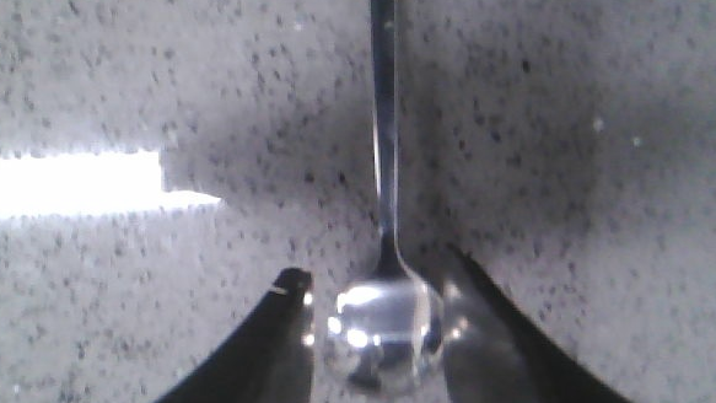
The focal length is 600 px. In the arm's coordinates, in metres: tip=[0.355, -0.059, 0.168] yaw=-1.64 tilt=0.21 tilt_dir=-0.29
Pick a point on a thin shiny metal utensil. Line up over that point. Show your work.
Thin shiny metal utensil: pixel (383, 344)
Spot straight below the gripper: (375, 229)
Gap right in the picture: about 0.002 m
Gap up in the picture: about -0.032 m
Picture right, in the arm's axes = (cos(yaw), sin(yaw)) = (cos(-1.64), sin(-1.64)) = (-0.069, -0.998)
Picture up, in the arm's axes = (-sin(yaw), cos(yaw)) = (0.998, -0.069)
Move = gap right * picture right + gap up * picture up = 0.002 * (-0.069, -0.998) + (-0.032) * (0.998, -0.069) = (-0.032, 0.000) m
Goal = tip + move = (0.355, -0.059) + (-0.032, 0.000) = (0.323, -0.059) m
Distance to move = sqrt((-0.032)^2 + 0.000^2) = 0.032 m
Lined up before moving (within 0.02 m)? 0.032 >= 0.02, so no
